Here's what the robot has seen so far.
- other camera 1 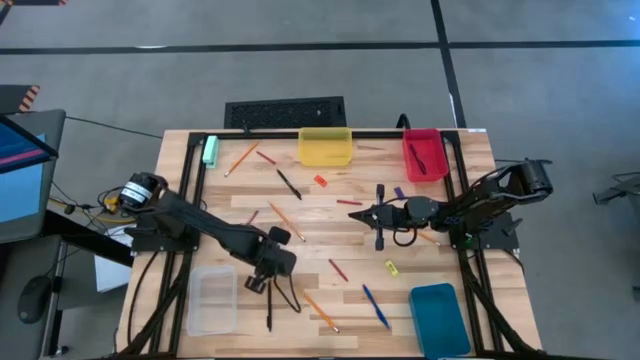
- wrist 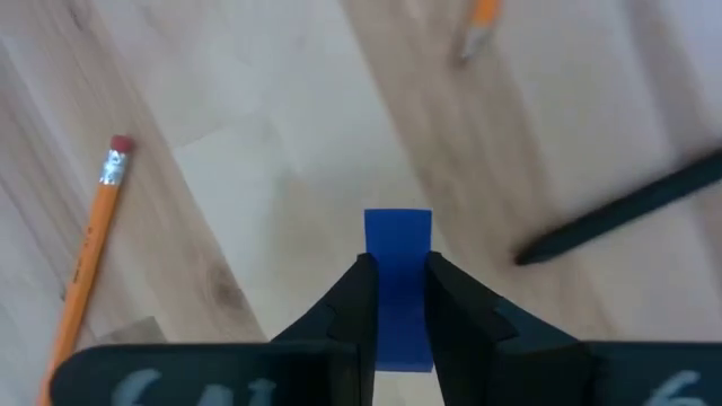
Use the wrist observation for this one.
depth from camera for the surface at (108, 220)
146 millimetres or so.
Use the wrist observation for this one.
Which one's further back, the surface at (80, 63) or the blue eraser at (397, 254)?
The surface at (80, 63) lies farther out.
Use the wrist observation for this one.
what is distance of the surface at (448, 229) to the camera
Roughly 134 millimetres.
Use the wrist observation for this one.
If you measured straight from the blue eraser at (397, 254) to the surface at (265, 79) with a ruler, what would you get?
The distance is about 83 millimetres.
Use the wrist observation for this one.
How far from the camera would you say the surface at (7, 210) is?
About 153 millimetres from the camera.
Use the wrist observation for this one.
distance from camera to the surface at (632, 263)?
The camera is 128 millimetres from the surface at (632, 263).
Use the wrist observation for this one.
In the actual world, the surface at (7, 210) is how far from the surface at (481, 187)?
approx 194 millimetres
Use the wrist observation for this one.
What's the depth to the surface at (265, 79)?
Maybe 132 millimetres.
